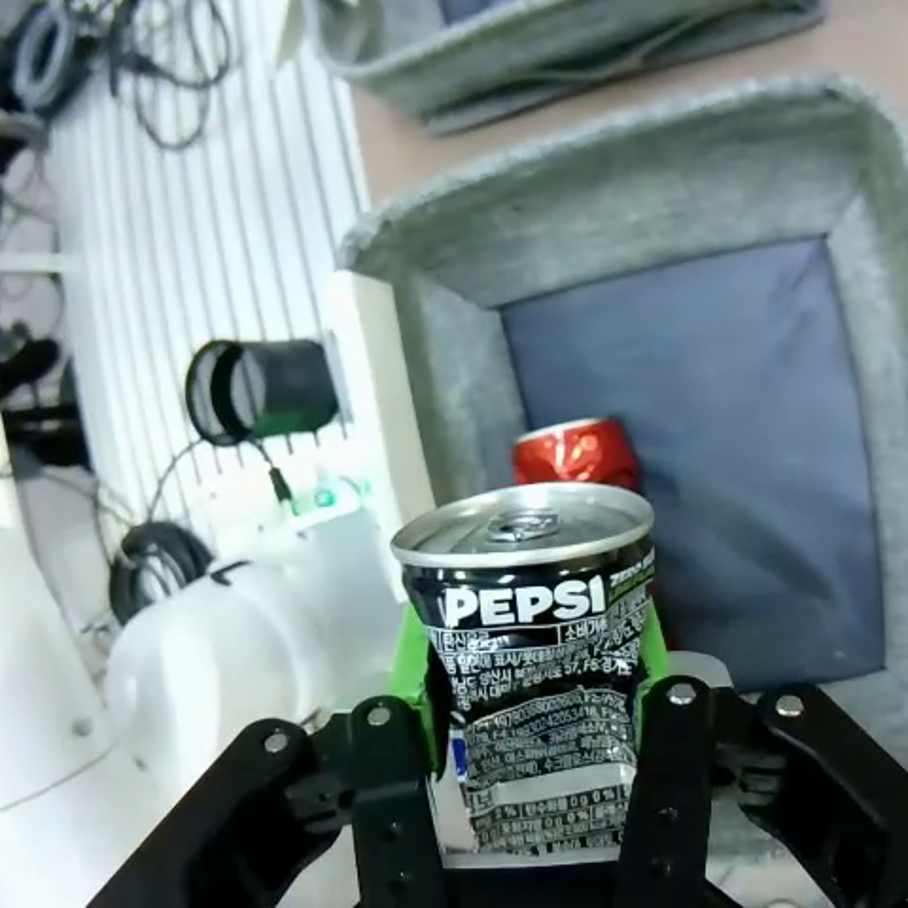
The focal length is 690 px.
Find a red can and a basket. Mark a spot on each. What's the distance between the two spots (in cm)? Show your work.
Red can: at (574, 454), depth ≈ 28.6 cm
Basket: at (655, 214), depth ≈ 28.6 cm
Offset across the image ≈ 11.3 cm
Depth offset = 28.6 - 28.6 = 0.0 cm
Distance = √(offset across the image² + depth offset²) = √(11.3² + 0.0²) = 11.3 cm
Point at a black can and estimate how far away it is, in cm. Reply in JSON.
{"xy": [534, 668], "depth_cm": 12.0}
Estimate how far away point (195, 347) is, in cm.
60.7
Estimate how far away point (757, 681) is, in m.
0.324
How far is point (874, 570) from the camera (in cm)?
29.3
